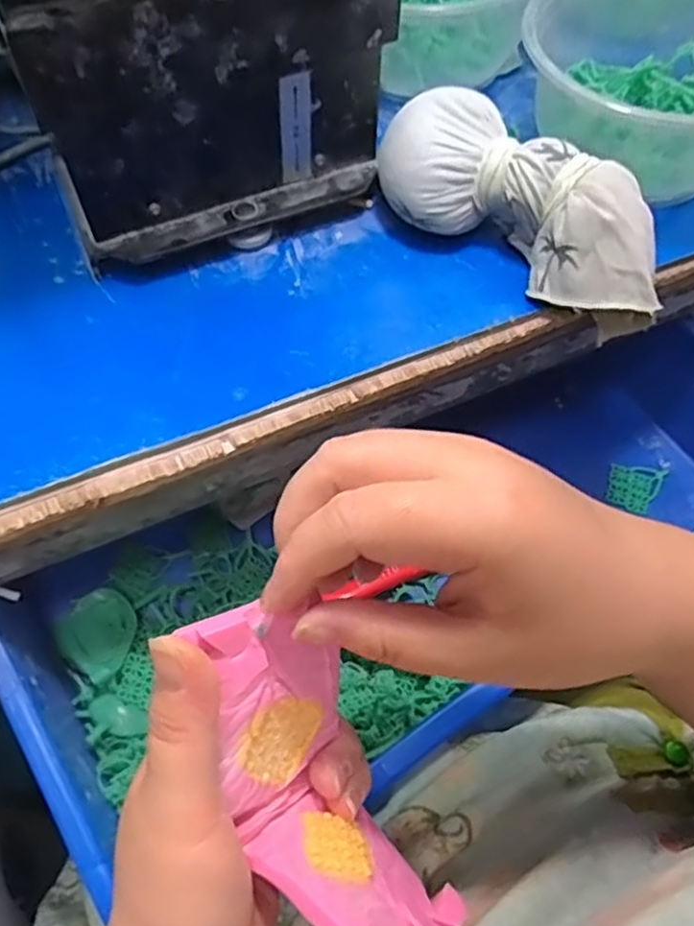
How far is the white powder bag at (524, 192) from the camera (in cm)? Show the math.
Endpoints: (384, 132), (662, 307)
True span ≈ 15.2 cm
Span in pixels = √((662 - 384)² + (307 - 132)²) = 328 px
Focal length ≈ 680 px
Distance = focal length · true span / span in pixels = 680 · 15.2 / 328 = 31.5 cm
